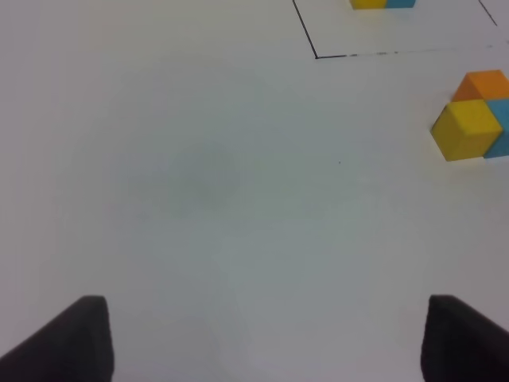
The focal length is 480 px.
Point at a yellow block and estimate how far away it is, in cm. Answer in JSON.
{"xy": [465, 130], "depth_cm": 43.5}
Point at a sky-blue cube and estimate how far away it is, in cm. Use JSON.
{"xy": [497, 107], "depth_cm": 44.4}
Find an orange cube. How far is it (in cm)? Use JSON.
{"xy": [488, 85], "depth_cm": 45.4}
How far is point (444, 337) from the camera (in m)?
0.11
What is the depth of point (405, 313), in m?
0.37
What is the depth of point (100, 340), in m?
0.11
